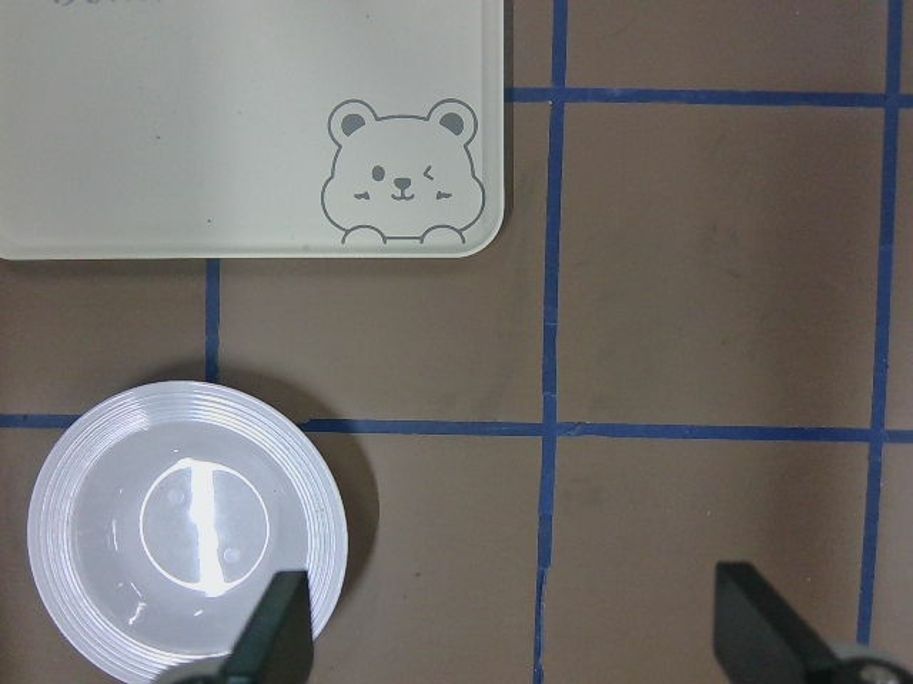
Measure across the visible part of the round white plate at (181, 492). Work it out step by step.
Real span ≈ 22.0 cm
Edges: (32, 566), (333, 481)
Span in the image = √((333 − 32)² + (566 − 481)²) = 313 px
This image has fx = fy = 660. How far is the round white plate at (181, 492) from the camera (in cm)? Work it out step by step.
Distance = focal length × real span / span in the image = 660 × 22.0 / 313 = 46.4 cm
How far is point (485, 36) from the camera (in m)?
0.463
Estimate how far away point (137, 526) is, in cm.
47.8
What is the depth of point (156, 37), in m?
0.465
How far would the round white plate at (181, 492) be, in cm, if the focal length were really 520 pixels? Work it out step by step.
Distance = focal length × real span / span in the image = 520 × 22.0 / 313 = 36.5 cm
